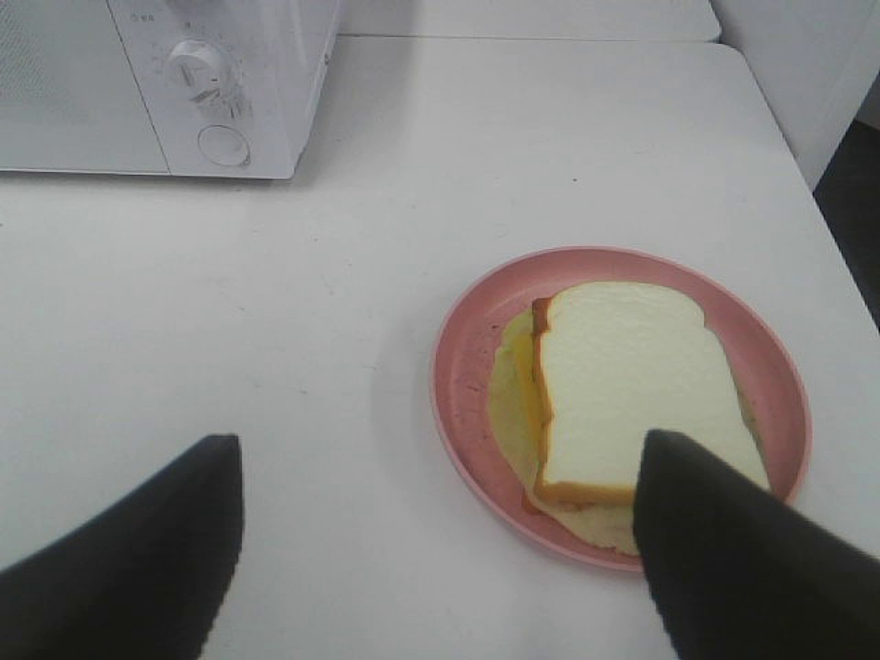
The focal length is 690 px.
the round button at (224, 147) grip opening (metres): 0.035
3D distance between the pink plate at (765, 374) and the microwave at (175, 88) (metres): 0.404
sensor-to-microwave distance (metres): 0.445
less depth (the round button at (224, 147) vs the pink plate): pink plate
